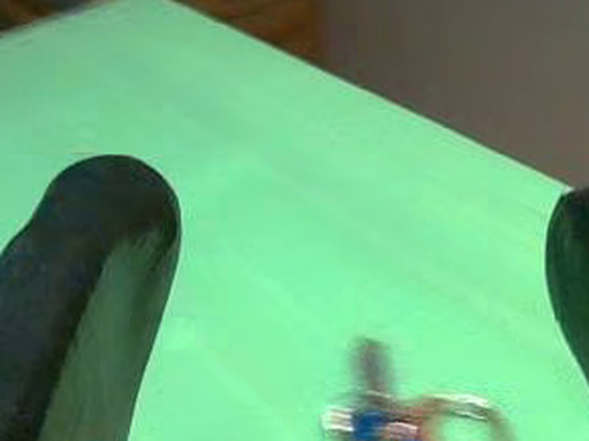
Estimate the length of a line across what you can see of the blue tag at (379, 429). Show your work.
True size ≈ 1.9 cm
Edge pixels: (350, 425), (416, 434)
Size in pixels = √((416 - 350)² + (434 - 425)²) = 67 px
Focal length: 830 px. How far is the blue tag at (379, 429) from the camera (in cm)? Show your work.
Distance from the camera = focal length · true size / size in pixels = 830 · 1.9 / 67 = 23.5 cm
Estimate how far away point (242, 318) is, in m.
0.280
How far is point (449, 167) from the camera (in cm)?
36.2
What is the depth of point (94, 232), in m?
0.079
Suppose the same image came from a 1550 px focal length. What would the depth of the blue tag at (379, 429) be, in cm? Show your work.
Distance from the camera = focal length · true size / size in pixels = 1550 · 1.9 / 67 = 44.0 cm
